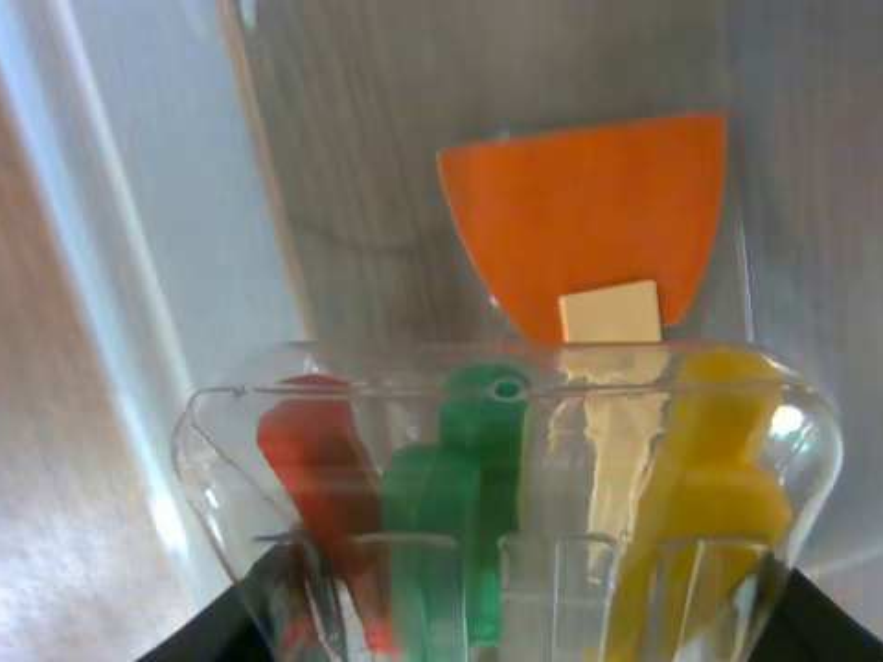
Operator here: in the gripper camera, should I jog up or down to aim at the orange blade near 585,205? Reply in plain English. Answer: To line up on the orange blade near 585,205, the camera view shows the gripper should go up.
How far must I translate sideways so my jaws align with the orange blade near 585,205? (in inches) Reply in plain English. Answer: To line the gripper up with the orange blade near 585,205, it needs to move 1.1 inches to the right.
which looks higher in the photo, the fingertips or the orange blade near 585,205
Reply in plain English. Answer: In the photo, the orange blade near 585,205 appears higher than the fingertips.
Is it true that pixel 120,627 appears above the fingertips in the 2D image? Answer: No.
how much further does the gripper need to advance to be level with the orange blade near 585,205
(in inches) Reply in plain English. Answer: For the fingertips to be even with the orange blade near 585,205, the arm must advance 5.2 inches.
